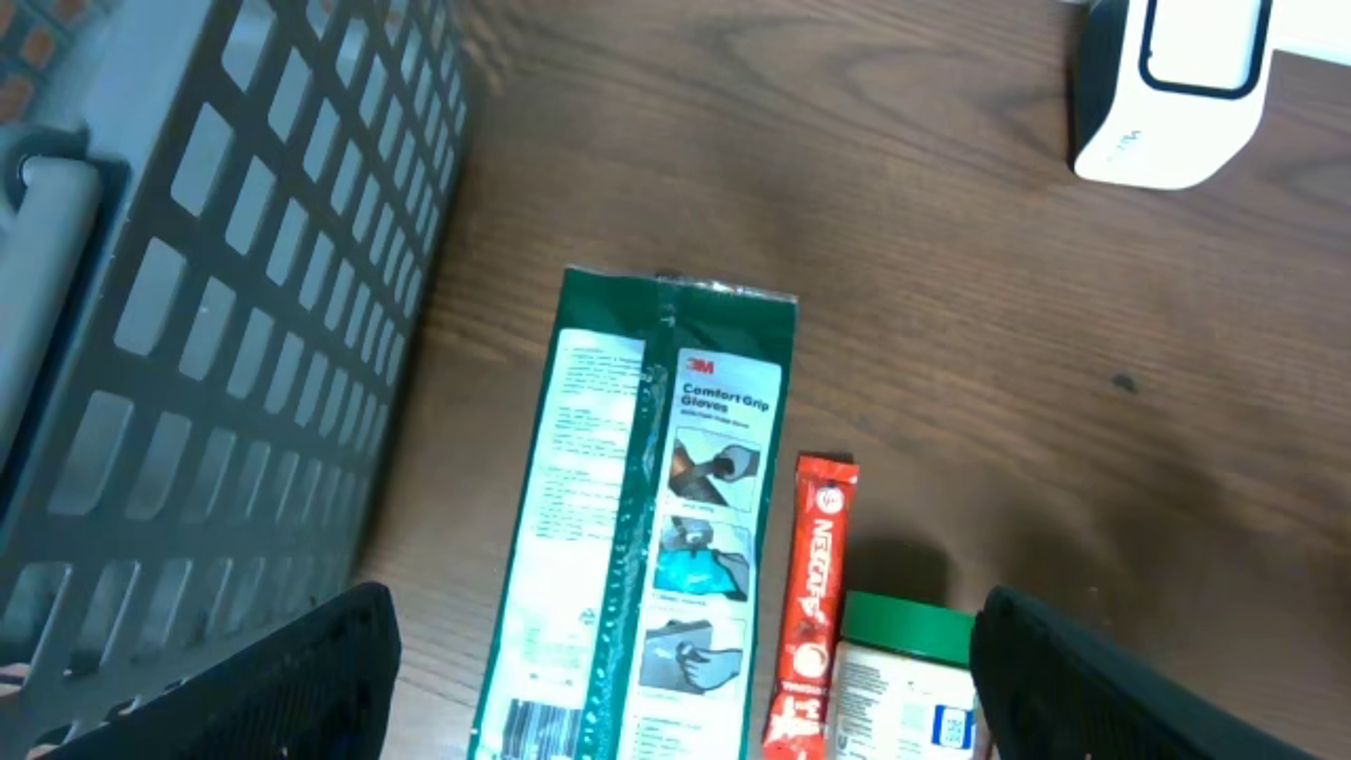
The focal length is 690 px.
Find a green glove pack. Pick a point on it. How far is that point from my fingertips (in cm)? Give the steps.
Where the fingertips would meet: at (673, 622), depth ≈ 9.5 cm
Green glove pack: at (617, 678), depth ≈ 34.1 cm
Forward = object depth - fingertip depth = 34.1 - 9.5 = 24.6 cm
Right of the fingertips ≈ -3.0 cm
Down from the fingertips ≈ 11.5 cm
Distance = √(forward² + right² + down²) = √(24.6² + (-3.0)² + 11.5²) = 27.3 cm
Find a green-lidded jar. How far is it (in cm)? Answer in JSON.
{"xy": [902, 689], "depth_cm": 30.0}
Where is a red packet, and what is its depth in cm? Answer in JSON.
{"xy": [828, 478], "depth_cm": 38.0}
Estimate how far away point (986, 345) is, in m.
0.414
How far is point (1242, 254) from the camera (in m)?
0.441
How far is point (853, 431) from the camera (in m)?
0.395
